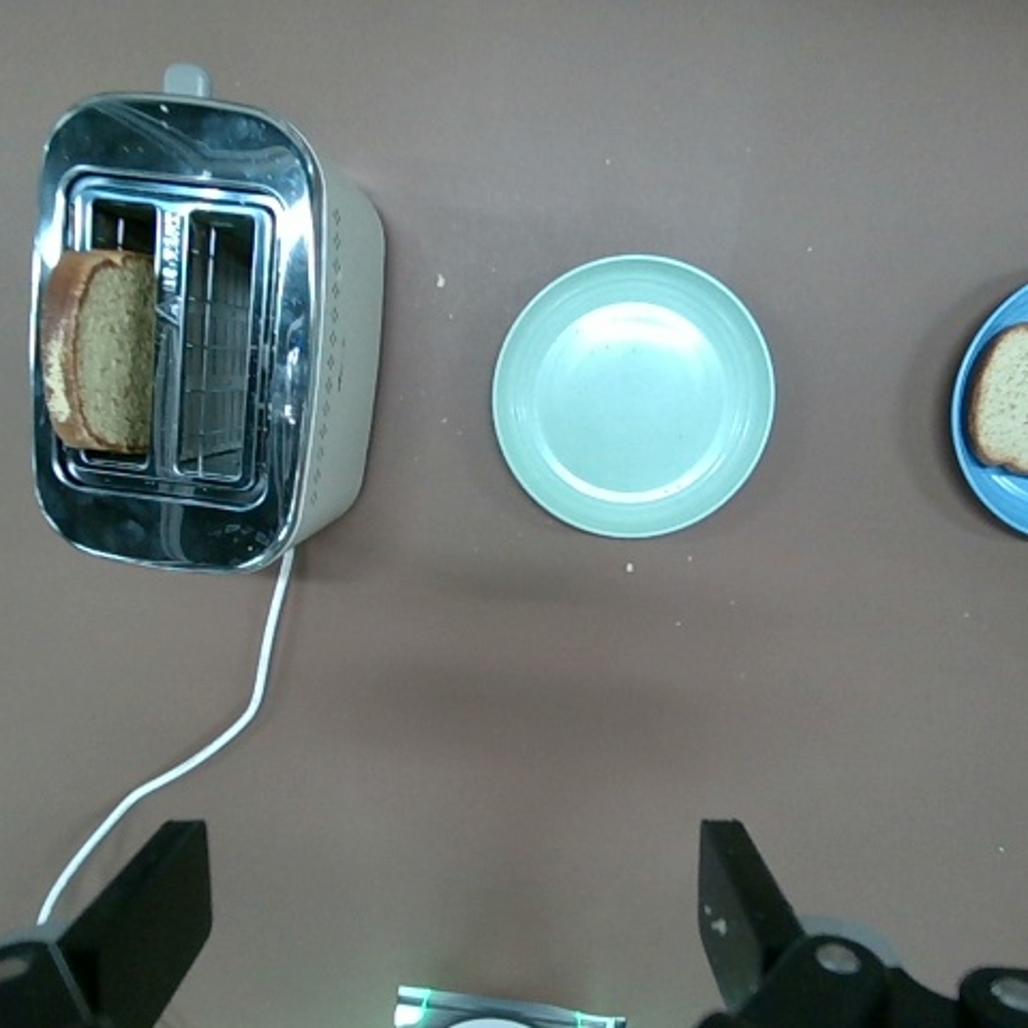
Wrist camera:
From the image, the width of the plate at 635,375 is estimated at 198mm.
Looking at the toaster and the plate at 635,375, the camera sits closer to the toaster.
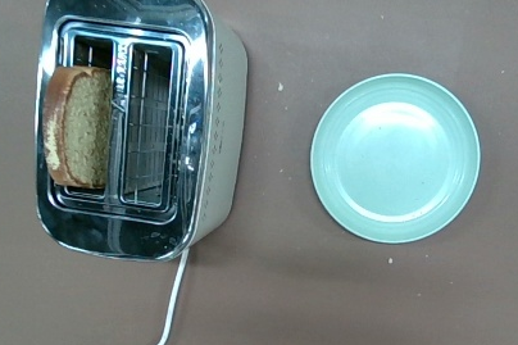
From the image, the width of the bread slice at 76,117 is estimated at 56mm.
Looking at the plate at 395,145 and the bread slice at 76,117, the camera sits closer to the bread slice.
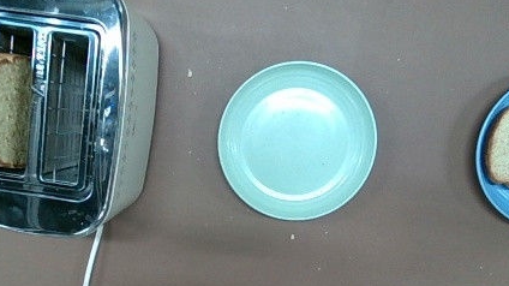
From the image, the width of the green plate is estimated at 197mm.
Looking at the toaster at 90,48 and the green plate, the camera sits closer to the toaster.
